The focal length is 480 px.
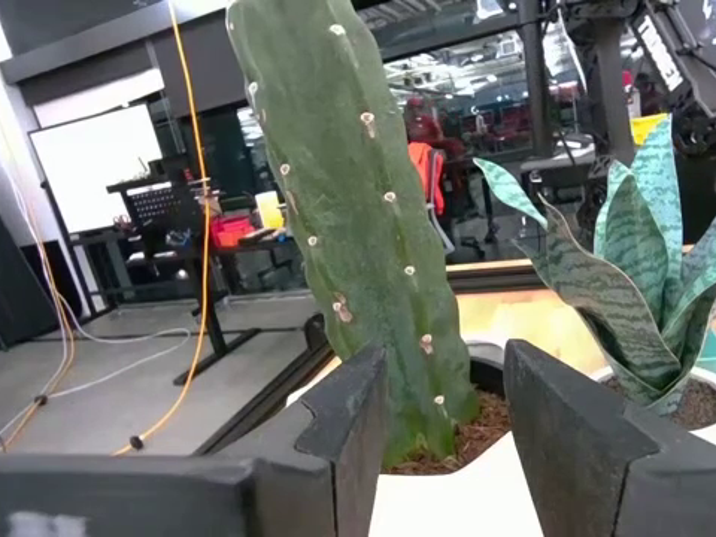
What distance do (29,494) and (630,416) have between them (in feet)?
0.228

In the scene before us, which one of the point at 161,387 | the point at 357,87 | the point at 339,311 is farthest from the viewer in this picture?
the point at 161,387

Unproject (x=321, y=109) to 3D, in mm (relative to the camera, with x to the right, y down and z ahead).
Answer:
(-13, -60, 185)

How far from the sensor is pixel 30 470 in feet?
0.123

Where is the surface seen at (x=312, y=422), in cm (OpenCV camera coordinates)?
(-0.6, 2.1, 6.7)

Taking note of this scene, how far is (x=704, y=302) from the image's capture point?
0.793ft

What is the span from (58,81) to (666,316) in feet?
13.443

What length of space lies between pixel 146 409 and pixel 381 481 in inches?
102.76

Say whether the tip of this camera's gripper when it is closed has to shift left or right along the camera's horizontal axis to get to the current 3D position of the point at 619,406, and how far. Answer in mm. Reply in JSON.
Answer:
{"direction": "right", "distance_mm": 20}

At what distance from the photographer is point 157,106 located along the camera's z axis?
121.45 inches

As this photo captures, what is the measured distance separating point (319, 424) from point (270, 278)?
3.809m

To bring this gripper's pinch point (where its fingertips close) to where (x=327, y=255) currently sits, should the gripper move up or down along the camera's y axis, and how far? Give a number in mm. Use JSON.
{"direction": "up", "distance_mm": 25}

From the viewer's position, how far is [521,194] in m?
0.301

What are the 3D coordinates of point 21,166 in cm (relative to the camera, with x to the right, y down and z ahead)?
(-232.7, -70.9, 354.7)

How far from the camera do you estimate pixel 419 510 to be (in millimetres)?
178

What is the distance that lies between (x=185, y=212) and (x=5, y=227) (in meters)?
2.075

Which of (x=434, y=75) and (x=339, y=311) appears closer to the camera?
(x=339, y=311)

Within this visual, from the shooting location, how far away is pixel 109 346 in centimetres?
361.6

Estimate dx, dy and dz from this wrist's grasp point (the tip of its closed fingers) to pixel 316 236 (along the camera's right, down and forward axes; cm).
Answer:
(-3.6, -3.3, 8.9)

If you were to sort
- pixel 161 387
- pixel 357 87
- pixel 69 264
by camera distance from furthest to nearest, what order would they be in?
pixel 69 264 → pixel 161 387 → pixel 357 87

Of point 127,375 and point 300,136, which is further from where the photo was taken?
point 127,375

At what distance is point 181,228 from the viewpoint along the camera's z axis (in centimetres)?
233.5

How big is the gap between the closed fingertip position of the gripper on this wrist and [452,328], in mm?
122

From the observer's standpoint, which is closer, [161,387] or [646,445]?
[646,445]

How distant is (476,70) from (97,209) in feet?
8.671

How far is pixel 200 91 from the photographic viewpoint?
10.283ft

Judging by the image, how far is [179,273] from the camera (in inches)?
99.44
